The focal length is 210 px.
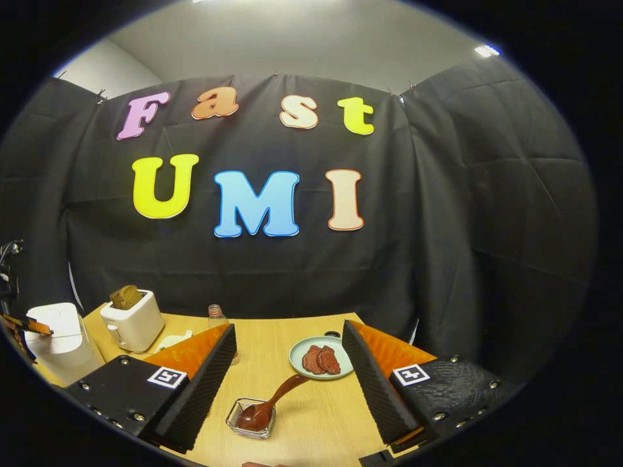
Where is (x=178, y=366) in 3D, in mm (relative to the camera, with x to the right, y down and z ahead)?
(-63, 75, 67)

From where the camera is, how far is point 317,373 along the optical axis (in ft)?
1.343

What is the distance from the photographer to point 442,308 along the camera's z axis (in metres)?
0.738

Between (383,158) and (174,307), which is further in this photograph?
(383,158)

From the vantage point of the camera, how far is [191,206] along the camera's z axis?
743mm

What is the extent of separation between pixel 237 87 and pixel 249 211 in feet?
2.536

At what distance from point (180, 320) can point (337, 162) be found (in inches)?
39.61

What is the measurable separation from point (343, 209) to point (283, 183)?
0.940ft

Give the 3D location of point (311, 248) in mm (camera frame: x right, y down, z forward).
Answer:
(2, 69, 869)

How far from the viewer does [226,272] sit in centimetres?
78.2

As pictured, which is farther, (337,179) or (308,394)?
(337,179)

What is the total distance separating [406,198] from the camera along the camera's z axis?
96.2 centimetres

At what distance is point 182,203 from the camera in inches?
28.66

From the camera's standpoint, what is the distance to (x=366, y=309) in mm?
920

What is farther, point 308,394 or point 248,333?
point 248,333

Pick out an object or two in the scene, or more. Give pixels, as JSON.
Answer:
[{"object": "cooker", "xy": [64, 350]}, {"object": "small wire chopstick holder", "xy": [263, 433]}, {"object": "wooden table", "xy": [319, 415]}]

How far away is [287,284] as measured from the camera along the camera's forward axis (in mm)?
844

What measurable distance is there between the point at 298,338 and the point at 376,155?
975mm
